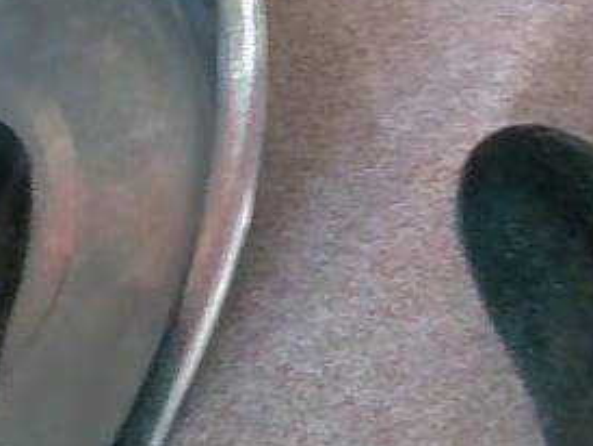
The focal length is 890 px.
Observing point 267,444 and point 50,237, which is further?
point 50,237

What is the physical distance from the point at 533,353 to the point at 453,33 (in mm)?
50

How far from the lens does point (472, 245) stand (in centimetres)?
10.7

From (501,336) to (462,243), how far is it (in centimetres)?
1.3

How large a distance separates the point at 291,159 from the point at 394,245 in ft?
0.07

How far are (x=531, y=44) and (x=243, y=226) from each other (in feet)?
0.17

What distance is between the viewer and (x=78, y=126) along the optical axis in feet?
0.48

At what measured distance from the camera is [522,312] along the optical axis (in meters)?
0.10

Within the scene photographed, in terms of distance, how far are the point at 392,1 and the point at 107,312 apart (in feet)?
0.21

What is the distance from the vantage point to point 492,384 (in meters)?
0.11

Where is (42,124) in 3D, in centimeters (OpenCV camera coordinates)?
(-4.6, -1.7, 15.1)

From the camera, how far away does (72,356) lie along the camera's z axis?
0.13m

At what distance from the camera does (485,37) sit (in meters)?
0.12

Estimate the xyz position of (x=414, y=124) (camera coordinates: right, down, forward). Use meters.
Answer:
(0.016, -0.014, 0.122)

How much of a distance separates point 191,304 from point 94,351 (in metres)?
0.05

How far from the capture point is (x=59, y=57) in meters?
0.15

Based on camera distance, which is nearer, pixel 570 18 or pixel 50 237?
pixel 570 18

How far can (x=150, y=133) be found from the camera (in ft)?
0.46

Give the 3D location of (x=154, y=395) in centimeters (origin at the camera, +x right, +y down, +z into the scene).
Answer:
(-1.4, 1.7, 8.6)

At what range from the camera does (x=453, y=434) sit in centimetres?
10.7
